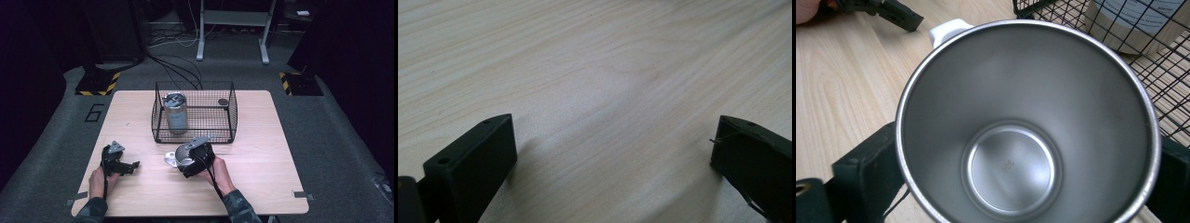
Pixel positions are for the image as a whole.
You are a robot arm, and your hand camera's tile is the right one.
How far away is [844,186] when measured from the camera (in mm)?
55

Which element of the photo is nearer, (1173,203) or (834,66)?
(1173,203)

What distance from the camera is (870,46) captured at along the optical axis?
228 millimetres

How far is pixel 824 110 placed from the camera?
0.628 feet

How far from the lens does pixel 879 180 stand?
2.44 inches

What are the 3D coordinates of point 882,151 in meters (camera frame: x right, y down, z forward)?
(-0.034, 0.012, 0.062)

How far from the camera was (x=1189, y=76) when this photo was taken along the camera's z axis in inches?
7.47

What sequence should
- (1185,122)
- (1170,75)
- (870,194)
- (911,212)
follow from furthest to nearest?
1. (1170,75)
2. (1185,122)
3. (911,212)
4. (870,194)

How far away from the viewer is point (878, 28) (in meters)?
0.243

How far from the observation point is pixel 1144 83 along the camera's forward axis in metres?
0.187

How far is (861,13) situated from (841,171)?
0.279 m

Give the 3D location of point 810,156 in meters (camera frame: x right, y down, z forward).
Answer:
(-0.155, 0.039, 0.171)

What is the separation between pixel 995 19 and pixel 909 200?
20.7 cm

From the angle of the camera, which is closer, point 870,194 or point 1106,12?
point 870,194

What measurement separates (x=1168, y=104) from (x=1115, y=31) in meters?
0.079

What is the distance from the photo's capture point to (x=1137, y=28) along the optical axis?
0.511 ft

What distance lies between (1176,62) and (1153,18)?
0.247 feet

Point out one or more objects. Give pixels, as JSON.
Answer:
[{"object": "steel mug", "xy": [1024, 125]}]
